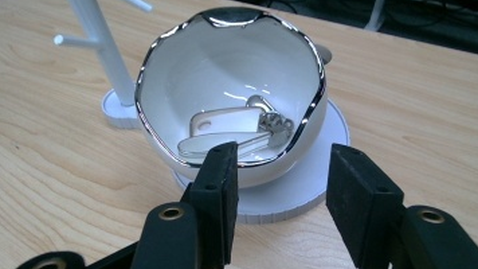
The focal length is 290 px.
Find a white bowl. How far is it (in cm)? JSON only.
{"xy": [234, 55], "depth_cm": 25.3}
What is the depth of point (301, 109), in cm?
24.2
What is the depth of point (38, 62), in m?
0.379
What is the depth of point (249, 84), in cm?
26.1
